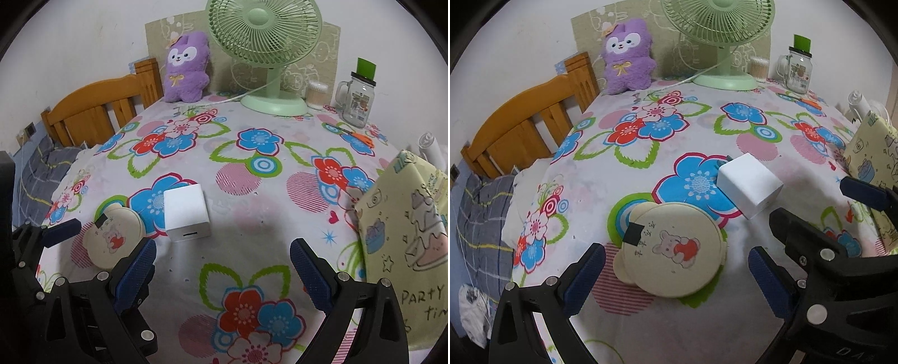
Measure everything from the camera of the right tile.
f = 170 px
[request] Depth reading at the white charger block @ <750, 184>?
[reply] 12.4 cm
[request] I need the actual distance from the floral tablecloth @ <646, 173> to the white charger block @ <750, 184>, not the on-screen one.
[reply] 10.1 cm
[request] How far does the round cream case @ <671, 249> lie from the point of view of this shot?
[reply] 11.5 cm
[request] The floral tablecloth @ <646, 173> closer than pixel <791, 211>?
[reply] no
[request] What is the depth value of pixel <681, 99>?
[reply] 28.8 cm
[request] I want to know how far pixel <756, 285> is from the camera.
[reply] 10.0 cm
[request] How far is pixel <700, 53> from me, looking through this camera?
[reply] 37.2 cm
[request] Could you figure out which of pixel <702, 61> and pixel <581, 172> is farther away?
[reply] pixel <702, 61>
